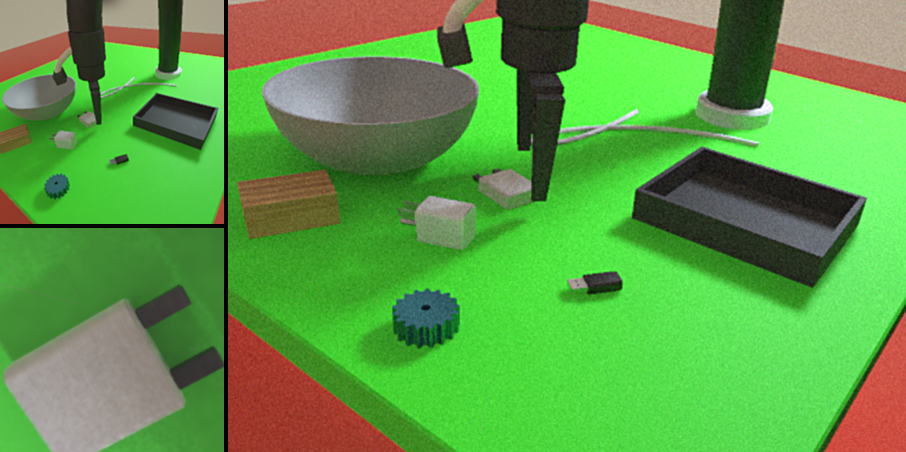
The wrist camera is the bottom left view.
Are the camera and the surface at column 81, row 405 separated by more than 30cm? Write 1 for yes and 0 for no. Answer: 0
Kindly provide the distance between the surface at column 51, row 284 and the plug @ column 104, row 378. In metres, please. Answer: Approx. 0.034m.
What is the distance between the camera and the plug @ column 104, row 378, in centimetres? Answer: Approx. 10.9cm.
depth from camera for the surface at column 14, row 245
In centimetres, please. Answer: Approx. 11.5cm.
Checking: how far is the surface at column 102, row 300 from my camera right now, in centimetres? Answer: Approx. 11.8cm.
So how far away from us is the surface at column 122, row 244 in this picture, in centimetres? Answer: Approx. 11.4cm.
